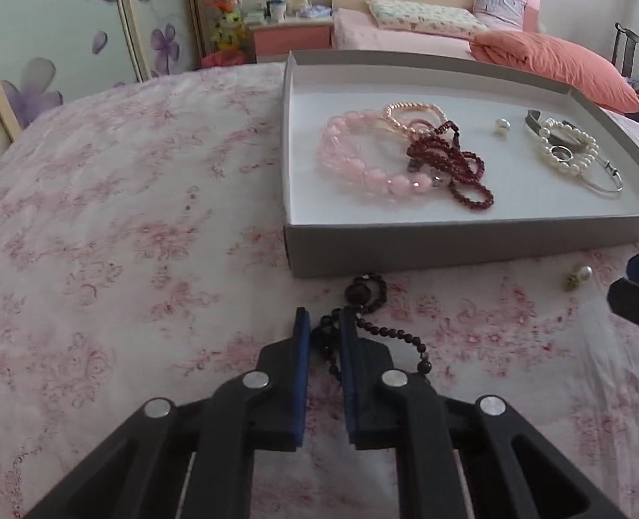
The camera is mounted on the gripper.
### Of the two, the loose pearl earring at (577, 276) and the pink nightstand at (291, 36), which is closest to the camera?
the loose pearl earring

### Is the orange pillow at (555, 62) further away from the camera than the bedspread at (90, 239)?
yep

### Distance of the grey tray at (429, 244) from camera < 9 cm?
nope

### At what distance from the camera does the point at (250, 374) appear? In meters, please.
approx. 0.079 m

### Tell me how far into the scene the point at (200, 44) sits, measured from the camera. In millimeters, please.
approx. 1674 mm

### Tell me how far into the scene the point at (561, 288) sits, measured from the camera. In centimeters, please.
approx. 13.6 cm

